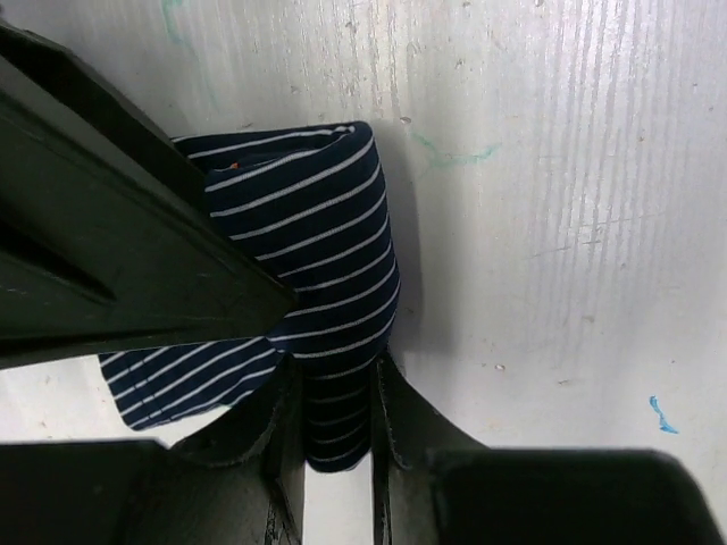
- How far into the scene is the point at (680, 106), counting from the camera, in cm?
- 11.1 centimetres.
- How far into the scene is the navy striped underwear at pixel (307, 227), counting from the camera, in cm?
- 11.2 centimetres.
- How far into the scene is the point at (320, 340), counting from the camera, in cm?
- 12.3 centimetres.
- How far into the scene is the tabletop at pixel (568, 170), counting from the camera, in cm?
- 12.2 centimetres.
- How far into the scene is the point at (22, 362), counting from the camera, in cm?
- 8.5 centimetres.
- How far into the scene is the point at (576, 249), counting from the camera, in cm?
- 12.9 centimetres.
